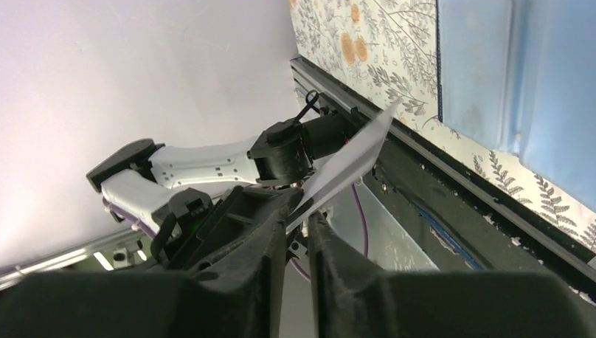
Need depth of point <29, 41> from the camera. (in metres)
About 0.584 metres
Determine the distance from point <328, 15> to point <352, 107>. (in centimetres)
About 12.8 centimetres
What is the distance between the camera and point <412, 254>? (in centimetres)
About 42.0 centimetres
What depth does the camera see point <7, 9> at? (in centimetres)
About 55.5 centimetres
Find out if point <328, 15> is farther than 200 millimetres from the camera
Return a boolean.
True
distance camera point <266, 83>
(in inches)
About 29.9 inches
